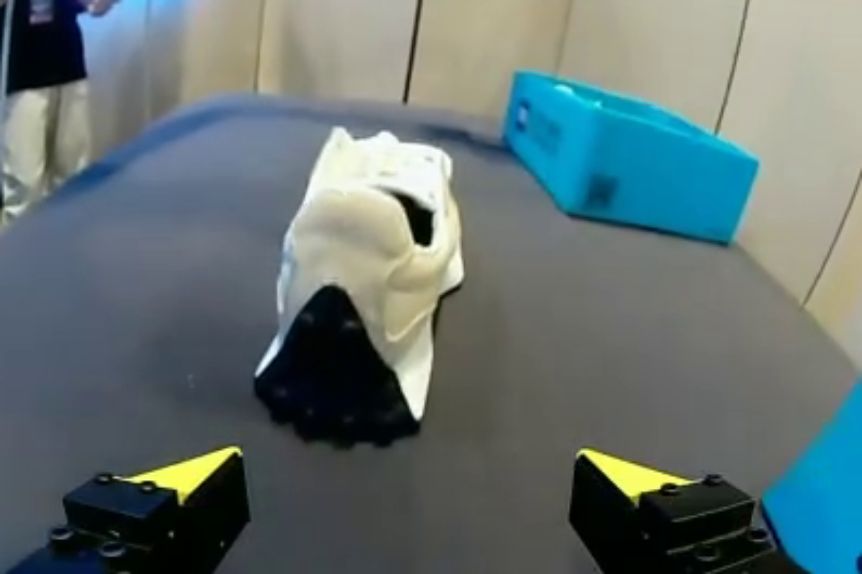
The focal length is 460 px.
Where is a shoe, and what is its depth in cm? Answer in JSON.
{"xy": [373, 256], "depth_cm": 18.4}
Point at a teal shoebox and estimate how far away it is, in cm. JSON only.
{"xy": [614, 159], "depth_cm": 49.9}
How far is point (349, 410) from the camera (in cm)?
21.4
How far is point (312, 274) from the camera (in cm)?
18.6
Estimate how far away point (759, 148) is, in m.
1.590
